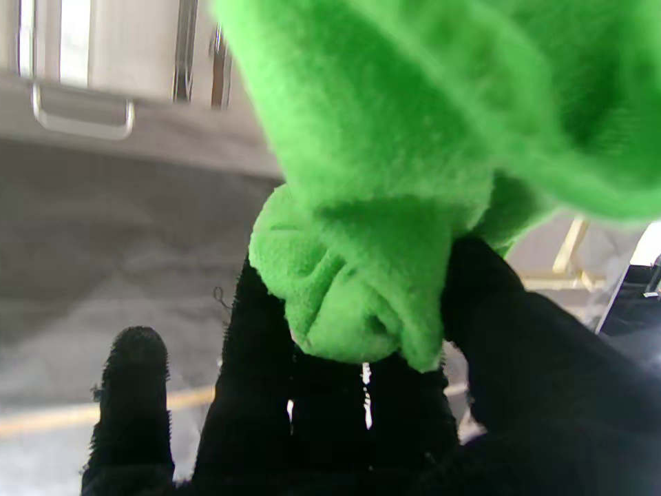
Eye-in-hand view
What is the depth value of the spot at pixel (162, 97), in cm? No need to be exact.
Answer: 39 centimeters.
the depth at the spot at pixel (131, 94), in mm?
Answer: 376 millimeters.
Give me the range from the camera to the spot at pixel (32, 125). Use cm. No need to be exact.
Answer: 35 centimeters.
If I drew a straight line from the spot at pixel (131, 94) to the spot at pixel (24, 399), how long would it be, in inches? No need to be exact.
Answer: 14 inches.
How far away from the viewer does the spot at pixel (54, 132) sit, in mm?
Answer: 357 millimeters.
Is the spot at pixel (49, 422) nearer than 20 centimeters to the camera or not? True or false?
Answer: False.
